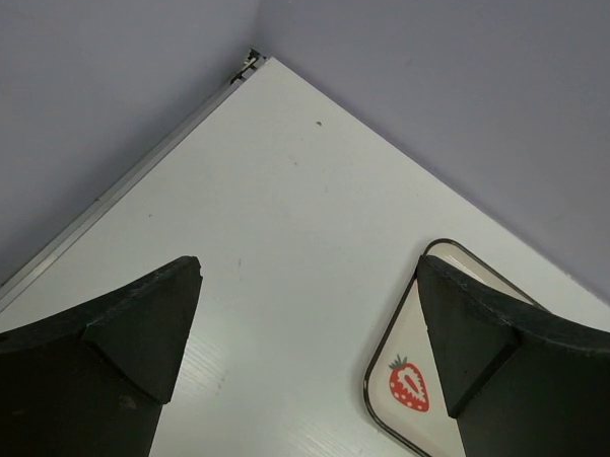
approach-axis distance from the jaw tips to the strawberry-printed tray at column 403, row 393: 2.0 in.
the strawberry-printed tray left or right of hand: Right.
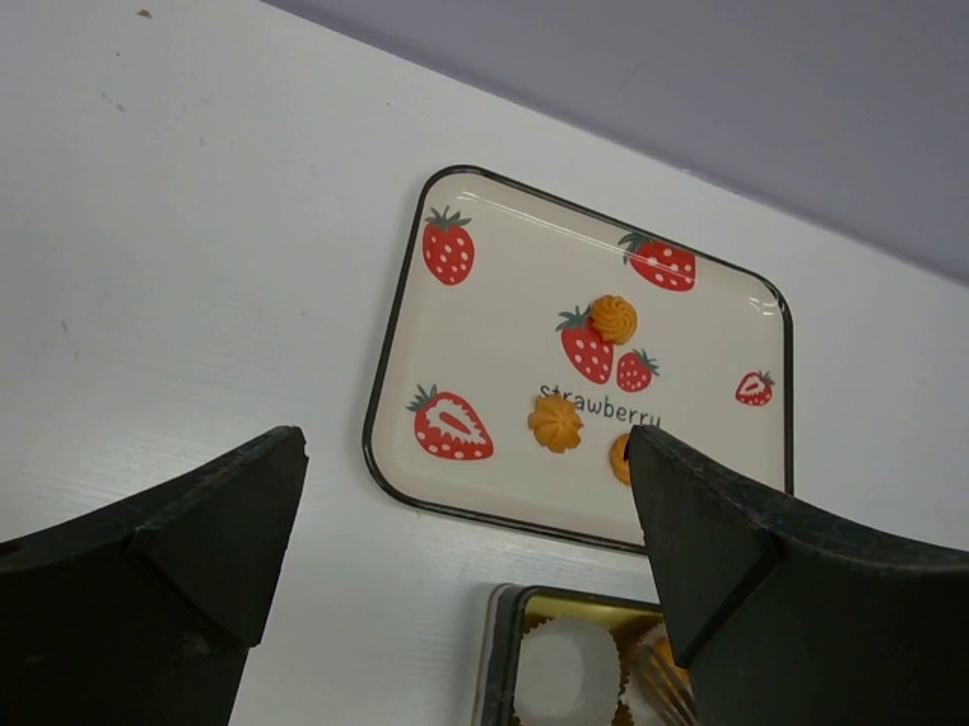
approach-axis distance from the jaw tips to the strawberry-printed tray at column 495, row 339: 8.5 in.
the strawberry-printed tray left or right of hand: Right.
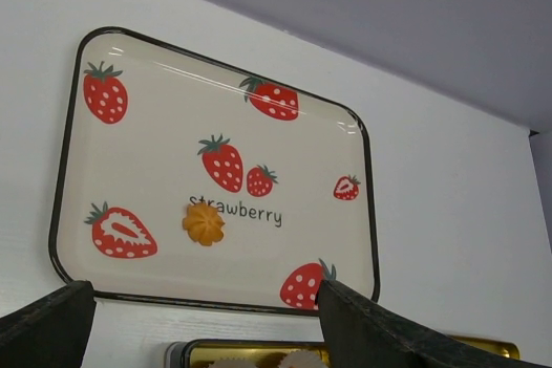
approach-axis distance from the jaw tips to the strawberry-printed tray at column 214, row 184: 9.0 in.
